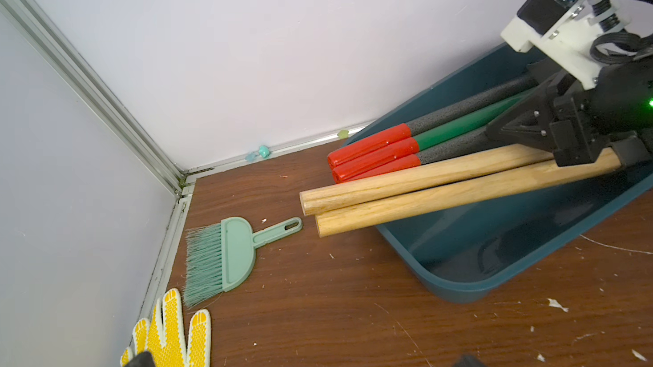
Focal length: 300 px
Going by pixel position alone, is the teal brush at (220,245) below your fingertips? No.
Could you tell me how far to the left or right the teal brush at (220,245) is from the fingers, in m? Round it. Roughly 0.12 m left.
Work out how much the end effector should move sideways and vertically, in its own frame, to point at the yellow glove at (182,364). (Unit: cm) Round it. It's 15 cm left and 26 cm down.
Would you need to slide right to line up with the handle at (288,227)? no
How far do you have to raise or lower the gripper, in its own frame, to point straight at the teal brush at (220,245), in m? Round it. You'd move 0.19 m down.
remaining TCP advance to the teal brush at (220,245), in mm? That'd be 316 mm.
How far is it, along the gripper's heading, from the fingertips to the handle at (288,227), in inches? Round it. Approximately 13 in.
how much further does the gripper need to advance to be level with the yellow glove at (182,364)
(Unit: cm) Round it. 18 cm from the fingertips.
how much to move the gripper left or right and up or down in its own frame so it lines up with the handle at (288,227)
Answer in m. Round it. Go 0.02 m left and 0.16 m down.
